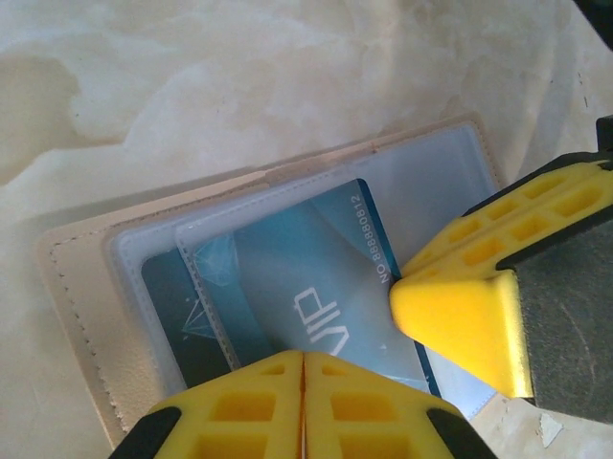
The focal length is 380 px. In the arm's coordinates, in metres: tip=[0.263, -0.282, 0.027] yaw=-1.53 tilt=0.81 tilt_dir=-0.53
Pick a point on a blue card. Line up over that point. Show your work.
Blue card: pixel (306, 287)
Where the gripper would land: (278, 362)
Error right in the image: about 0.002 m
Error up in the image: about 0.021 m
Image right, in the arm's axes = (cos(yaw), sin(yaw)) = (cos(-1.53), sin(-1.53)) = (0.041, -0.999)
Image up, in the arm's axes = (-sin(yaw), cos(yaw)) = (0.999, 0.041)
Move = error right * image right + error up * image up = 0.002 * (0.041, -0.999) + 0.021 * (0.999, 0.041) = (0.021, -0.001) m
New position = tip + move = (0.263, -0.282) + (0.021, -0.001) = (0.284, -0.283) m
Distance to move = sqrt(0.021^2 + (-0.001)^2) = 0.021 m
Lined up before the move (within 0.02 m)? 0.021 >= 0.02, so no
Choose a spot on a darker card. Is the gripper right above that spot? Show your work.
Darker card: pixel (168, 296)
Where the gripper would land: (278, 362)
Error right in the image: about -0.032 m
Error up in the image: about 0.017 m
Image right, in the arm's axes = (cos(yaw), sin(yaw)) = (cos(-1.53), sin(-1.53)) = (0.041, -0.999)
Image up, in the arm's axes = (-sin(yaw), cos(yaw)) = (0.999, 0.041)
Move = error right * image right + error up * image up = -0.032 * (0.041, -0.999) + 0.017 * (0.999, 0.041) = (0.016, 0.033) m
New position = tip + move = (0.263, -0.282) + (0.016, 0.033) = (0.279, -0.249) m
Distance to move = sqrt(0.016^2 + 0.033^2) = 0.037 m
Lined up (within 0.02 m)? 0.037 >= 0.02, so no
